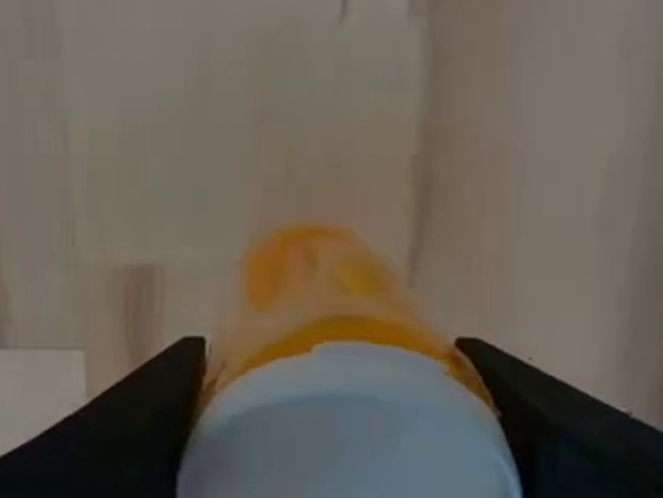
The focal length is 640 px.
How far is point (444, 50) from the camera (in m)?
0.165
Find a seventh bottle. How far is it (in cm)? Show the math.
Position in the image: (348, 445)
Endpoints: (194, 417), (498, 417)
Apparent size = 498 − 194 = 304 px
Actual size ≈ 3.7 cm
Depth = focal length × actual size ÷ apparent size = 640 × 3.7 ÷ 304 = 7.8 cm
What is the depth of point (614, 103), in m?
0.170
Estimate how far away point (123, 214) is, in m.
0.174
